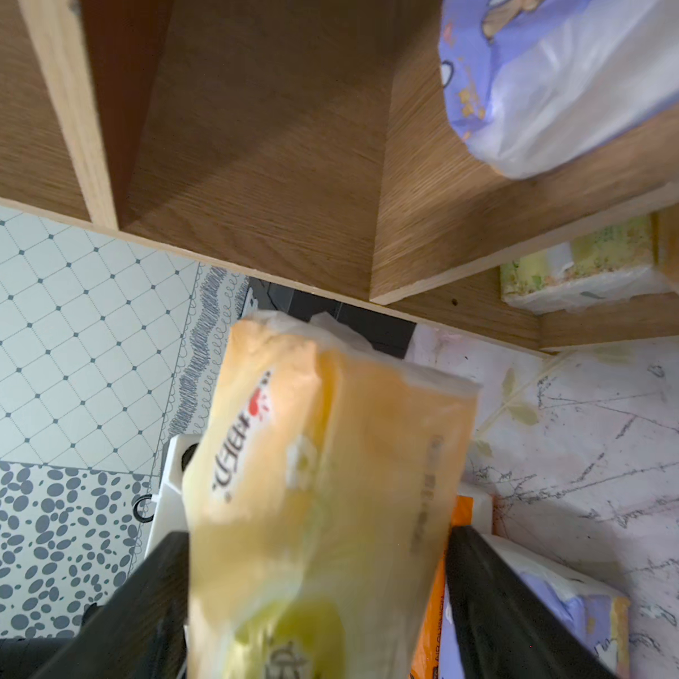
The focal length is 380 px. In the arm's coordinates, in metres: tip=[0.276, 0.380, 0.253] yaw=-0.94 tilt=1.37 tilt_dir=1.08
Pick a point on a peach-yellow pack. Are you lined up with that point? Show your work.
Peach-yellow pack: at (322, 475)
Spot straight below the gripper: (317, 548)
Offset right in the image ≈ 0.027 m
Offset up in the image ≈ 0.009 m
Image right, in the arm's axes = (cos(yaw), sin(yaw)) = (cos(-0.94), sin(-0.94)) = (0.590, -0.808)
Image up, in the arm's axes = (-sin(yaw), cos(yaw)) = (0.808, 0.590)
Move = offset right · image right + offset up · image up = 0.027 · (0.590, -0.808) + 0.009 · (0.808, 0.590) = (0.023, -0.017) m
New position = tip + move = (0.276, 0.380) + (0.023, -0.017) = (0.299, 0.363) m
Length of the move = √(0.023² + (-0.017)²) = 0.029 m
Lined up (within 0.02 m)? 0.029 ≥ 0.02, so no
